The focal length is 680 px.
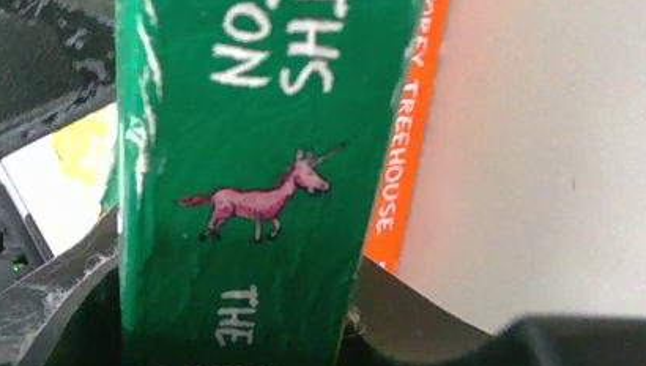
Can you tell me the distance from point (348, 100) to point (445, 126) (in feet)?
0.491

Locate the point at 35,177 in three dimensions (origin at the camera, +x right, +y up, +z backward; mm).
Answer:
(-205, 3, -464)

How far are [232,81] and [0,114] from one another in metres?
0.059

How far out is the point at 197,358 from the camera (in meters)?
0.072

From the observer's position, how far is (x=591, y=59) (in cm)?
16.9

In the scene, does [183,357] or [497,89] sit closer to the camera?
[183,357]

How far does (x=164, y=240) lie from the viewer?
0.063 m

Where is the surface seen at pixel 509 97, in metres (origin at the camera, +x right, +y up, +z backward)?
(0.049, 0.023, -0.187)

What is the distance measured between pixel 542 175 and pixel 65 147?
1.047 feet

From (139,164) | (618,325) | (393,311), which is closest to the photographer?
(618,325)

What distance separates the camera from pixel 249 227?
0.210 feet

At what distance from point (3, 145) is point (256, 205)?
57 millimetres

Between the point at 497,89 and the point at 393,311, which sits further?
the point at 497,89

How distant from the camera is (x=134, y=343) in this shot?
2.76 inches

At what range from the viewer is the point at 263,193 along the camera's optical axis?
0.062m

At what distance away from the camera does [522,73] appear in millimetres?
183

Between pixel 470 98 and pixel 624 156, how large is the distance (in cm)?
4.4

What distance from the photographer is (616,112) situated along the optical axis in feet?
0.549

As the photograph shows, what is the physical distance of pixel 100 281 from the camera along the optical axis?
0.274 ft

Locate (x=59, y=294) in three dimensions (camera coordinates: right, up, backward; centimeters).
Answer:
(-3.4, -1.4, -8.4)

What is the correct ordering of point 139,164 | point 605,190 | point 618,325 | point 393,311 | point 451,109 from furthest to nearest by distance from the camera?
point 451,109, point 605,190, point 393,311, point 139,164, point 618,325

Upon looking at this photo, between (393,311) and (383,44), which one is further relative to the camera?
(393,311)
